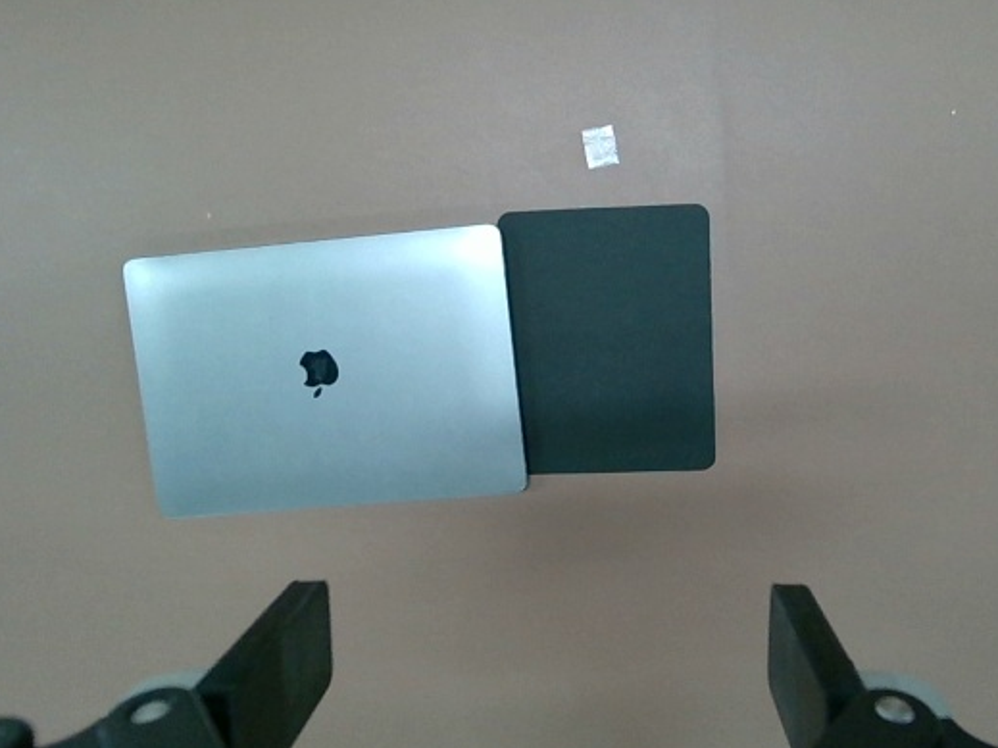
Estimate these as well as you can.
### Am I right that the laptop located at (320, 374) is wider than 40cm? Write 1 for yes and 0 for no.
0

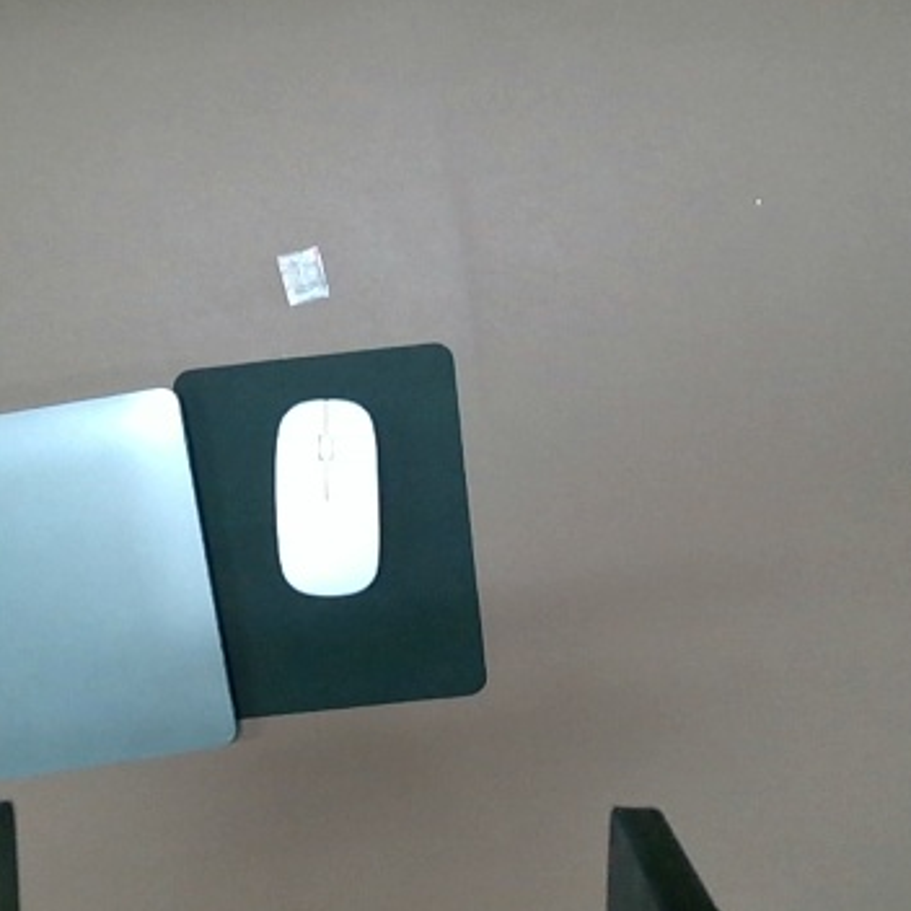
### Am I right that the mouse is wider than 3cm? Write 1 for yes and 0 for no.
1

